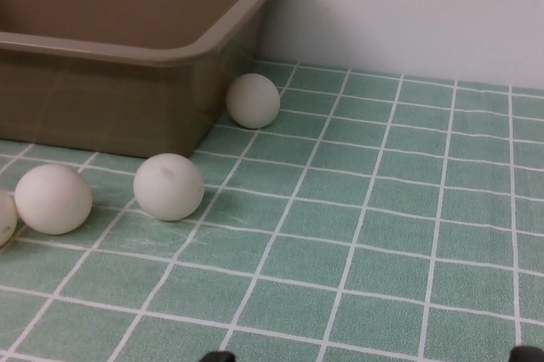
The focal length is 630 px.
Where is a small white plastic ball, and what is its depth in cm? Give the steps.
Location: (169, 180)
Edge pixels: (143, 162), (193, 211)
Span in the image = √((193 - 143)² + (211 - 162)²) = 70 px
True span ≈ 3.9 cm
Depth = focal length · true span / span in the image = 630 · 3.9 / 70 = 35.1 cm
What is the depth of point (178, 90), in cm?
38.4
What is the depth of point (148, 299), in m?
0.321
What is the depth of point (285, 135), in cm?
46.0
